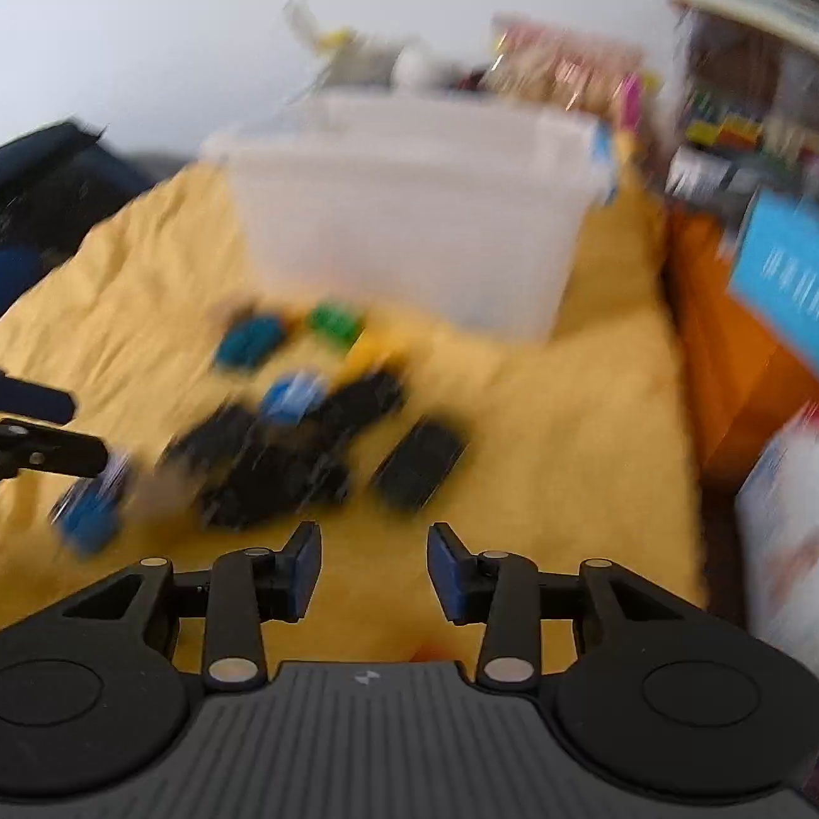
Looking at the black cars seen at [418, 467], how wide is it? Approximately 1.2 inches.
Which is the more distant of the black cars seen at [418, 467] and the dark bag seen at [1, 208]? My answer is the dark bag.
